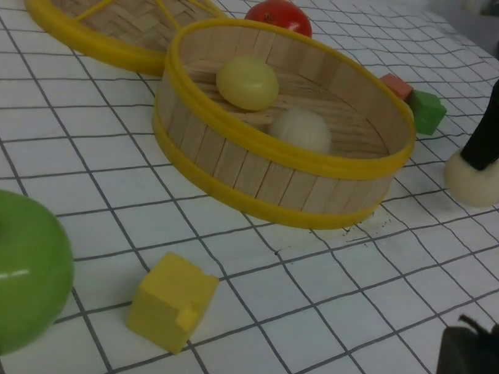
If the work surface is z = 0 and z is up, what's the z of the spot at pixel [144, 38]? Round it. 2 centimetres
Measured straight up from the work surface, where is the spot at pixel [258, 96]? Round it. 5 centimetres
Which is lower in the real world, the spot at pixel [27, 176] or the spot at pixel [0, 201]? the spot at pixel [27, 176]
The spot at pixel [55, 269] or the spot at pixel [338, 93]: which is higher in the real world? the spot at pixel [55, 269]
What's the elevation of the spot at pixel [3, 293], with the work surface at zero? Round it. 6 centimetres
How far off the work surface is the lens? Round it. 26 centimetres
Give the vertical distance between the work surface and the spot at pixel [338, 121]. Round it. 3 centimetres
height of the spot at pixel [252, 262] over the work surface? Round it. 0 centimetres
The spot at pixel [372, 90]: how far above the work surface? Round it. 5 centimetres
